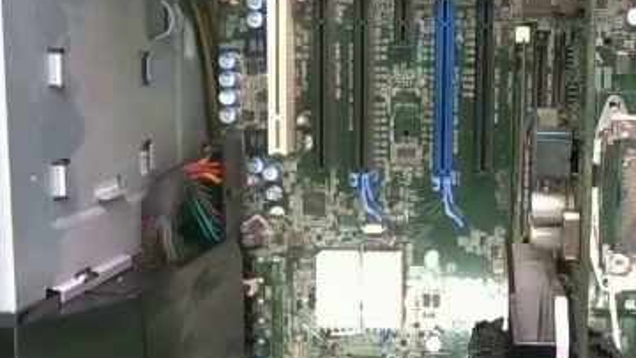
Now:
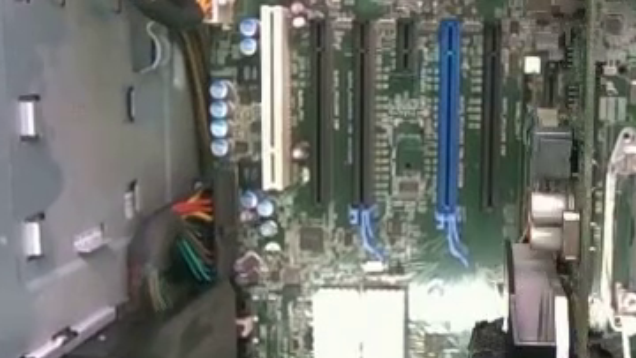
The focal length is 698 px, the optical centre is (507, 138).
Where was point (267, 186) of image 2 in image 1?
[272, 151]
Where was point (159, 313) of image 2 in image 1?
[172, 261]
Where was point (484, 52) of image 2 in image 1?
[477, 24]
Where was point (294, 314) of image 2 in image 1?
[297, 275]
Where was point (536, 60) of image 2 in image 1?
[525, 30]
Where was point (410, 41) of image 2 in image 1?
[407, 14]
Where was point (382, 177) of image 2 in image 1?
[381, 143]
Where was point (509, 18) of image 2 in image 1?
out of view
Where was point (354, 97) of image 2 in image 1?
[354, 68]
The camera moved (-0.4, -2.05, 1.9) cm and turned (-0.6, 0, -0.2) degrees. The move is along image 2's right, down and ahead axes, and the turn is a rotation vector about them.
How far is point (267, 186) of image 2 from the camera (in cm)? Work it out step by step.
Same point in image 1: (272, 151)
Lens distortion: small
Corrected for the turn = (272, 151) rotated by (0.6, 0, 0.2) degrees = (272, 143)
Disparity in y = 143 - 186 = -43 px
Pixels from centre = 143 - 138 = 5 px
Depth = (focal length * move down - pixels from centre * move ahead) / disparity = (698 * (-2.05) - 5 * 1.9) / (-43) = (-1430.9 - 9.5) / (-43) = -1440.4 / (-43) = 33.5 cm
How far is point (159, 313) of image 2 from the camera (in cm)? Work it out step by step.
Same point in image 1: (172, 261)
Lens distortion: small
Corrected for the turn = (172, 261) rotated by (0.6, 0, 0.2) degrees = (172, 252)
Disparity in y = 252 - 313 = -61 px
Pixels from centre = 252 - 138 = 114 px
Depth = (focal length * move down - pixels from centre * move ahead) / disparity = (698 * (-2.05) - 114 * 1.9) / (-61) = (-1430.9 - 216.6) / (-61) = -1647.5 / (-61) = 27.0 cm
